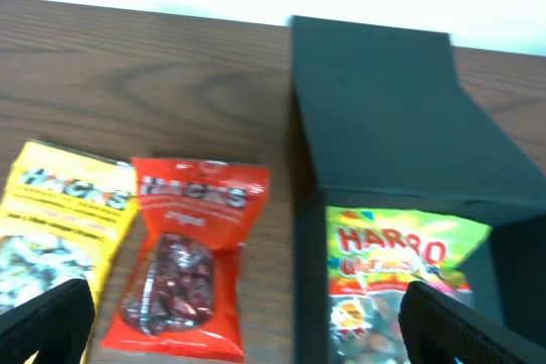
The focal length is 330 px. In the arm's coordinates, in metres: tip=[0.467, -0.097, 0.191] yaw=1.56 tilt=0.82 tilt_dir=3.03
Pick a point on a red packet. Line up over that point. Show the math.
Red packet: at (202, 197)
Where the gripper would land: (217, 301)
Offset right in the picture ≈ -0.015 m
Offset up in the picture ≈ 0.080 m
Picture right, in the arm's axes = (cos(yaw), sin(yaw)) = (cos(1.56), sin(1.56)) = (0.011, 1.000)
Picture up, in the arm's axes = (-sin(yaw), cos(yaw)) = (-1.000, 0.011)
Move = offset right × picture right + offset up × picture up = -0.015 × (0.011, 1.000) + 0.080 × (-1.000, 0.011) = (-0.080, -0.014) m
New position = tip + move = (0.467, -0.097) + (-0.080, -0.014) = (0.387, -0.111) m
Length of the move = √((-0.080)² + (-0.014)²) = 0.081 m
Lined up before the move (within 0.02 m)? 0.081 ≥ 0.02, so no
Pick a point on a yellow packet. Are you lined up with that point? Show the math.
Yellow packet: at (67, 207)
Where the gripper would land: (217, 301)
Offset right in the picture ≈ -0.124 m
Offset up in the picture ≈ 0.069 m
Picture right, in the arm's axes = (cos(yaw), sin(yaw)) = (cos(1.56), sin(1.56)) = (0.011, 1.000)
Picture up, in the arm's axes = (-sin(yaw), cos(yaw)) = (-1.000, 0.011)
Move = offset right × picture right + offset up × picture up = -0.124 × (0.011, 1.000) + 0.069 × (-1.000, 0.011) = (-0.070, -0.123) m
New position = tip + move = (0.467, -0.097) + (-0.070, -0.123) = (0.397, -0.220) m
Length of the move = √((-0.070)² + (-0.123)²) = 0.142 m
Lined up (within 0.02 m)? 0.142 ≥ 0.02, so no
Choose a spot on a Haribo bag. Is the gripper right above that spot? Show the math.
Haribo bag: at (393, 247)
Where the gripper would land: (217, 301)
Offset right in the picture ≈ 0.151 m
Offset up in the picture ≈ 0.046 m
Picture right, in the arm's axes = (cos(yaw), sin(yaw)) = (cos(1.56), sin(1.56)) = (0.011, 1.000)
Picture up, in the arm's axes = (-sin(yaw), cos(yaw)) = (-1.000, 0.011)
Move = offset right × picture right + offset up × picture up = 0.151 × (0.011, 1.000) + 0.046 × (-1.000, 0.011) = (-0.044, 0.152) m
New position = tip + move = (0.467, -0.097) + (-0.044, 0.152) = (0.423, 0.055) m
Length of the move = √((-0.044)² + 0.152²) = 0.158 m
Lined up (within 0.02 m)? 0.158 ≥ 0.02, so no
